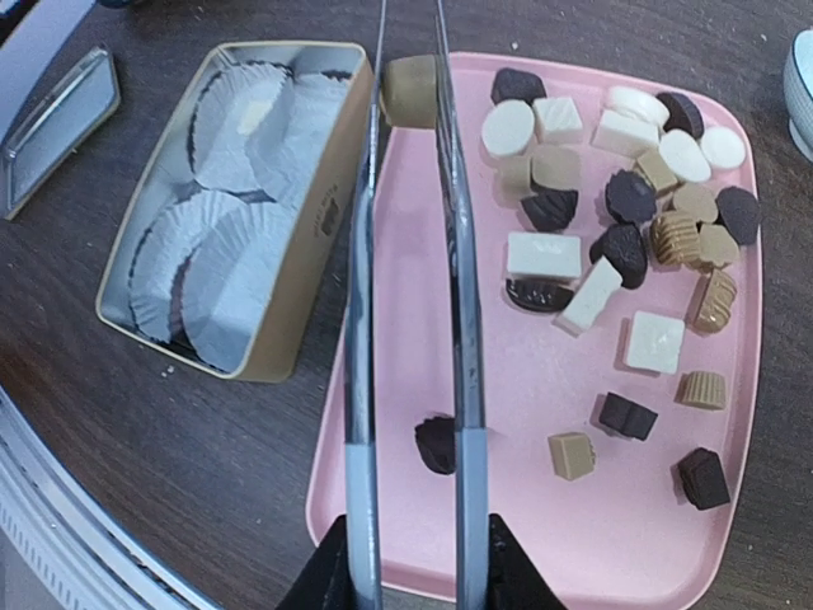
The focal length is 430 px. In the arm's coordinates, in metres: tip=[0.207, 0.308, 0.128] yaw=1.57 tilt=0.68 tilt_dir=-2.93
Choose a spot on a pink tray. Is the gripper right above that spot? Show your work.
Pink tray: at (616, 539)
Going straight down, the gripper lands at: (455, 474)
Error right in the image ≈ 0.081 m
Error up in the image ≈ -0.045 m
Image right, in the arm's axes = (cos(yaw), sin(yaw)) = (cos(1.57), sin(1.57)) = (0.001, 1.000)
Image up, in the arm's axes = (-sin(yaw), cos(yaw)) = (-1.000, 0.001)
Move = error right · image right + error up · image up = 0.081 · (0.001, 1.000) + (-0.045) · (-1.000, 0.001) = (0.045, 0.081) m
New position = tip + move = (0.207, 0.308) + (0.045, 0.081) = (0.252, 0.389) m
Distance to move = √(0.045² + 0.081²) = 0.093 m
Lined up (within 0.02 m)? 0.093 ≥ 0.02, so no
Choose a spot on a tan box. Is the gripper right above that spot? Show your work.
Tan box: at (269, 359)
Going straight down, the gripper lands at: (455, 474)
Error right in the image ≈ -0.086 m
Error up in the image ≈ 0.054 m
Image right, in the arm's axes = (cos(yaw), sin(yaw)) = (cos(1.57), sin(1.57)) = (0.001, 1.000)
Image up, in the arm's axes = (-sin(yaw), cos(yaw)) = (-1.000, 0.001)
Move = error right · image right + error up · image up = -0.086 · (0.001, 1.000) + 0.054 · (-1.000, 0.001) = (-0.054, -0.086) m
New position = tip + move = (0.207, 0.308) + (-0.054, -0.086) = (0.153, 0.222) m
Distance to move = √((-0.054)² + (-0.086)²) = 0.102 m
Lined up (within 0.02 m)? 0.102 ≥ 0.02, so no
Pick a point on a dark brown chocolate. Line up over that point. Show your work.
Dark brown chocolate: at (628, 193)
Going straight down, the gripper lands at: (455, 474)
Error right in the image ≈ 0.095 m
Error up in the image ≈ 0.131 m
Image right, in the arm's axes = (cos(yaw), sin(yaw)) = (cos(1.57), sin(1.57)) = (0.001, 1.000)
Image up, in the arm's axes = (-sin(yaw), cos(yaw)) = (-1.000, 0.001)
Move = error right · image right + error up · image up = 0.095 · (0.001, 1.000) + 0.131 · (-1.000, 0.001) = (-0.131, 0.095) m
New position = tip + move = (0.207, 0.308) + (-0.131, 0.095) = (0.076, 0.403) m
Distance to move = √((-0.131)² + 0.095²) = 0.162 m
Already lined up (within 0.02 m)? 0.162 ≥ 0.02, so no
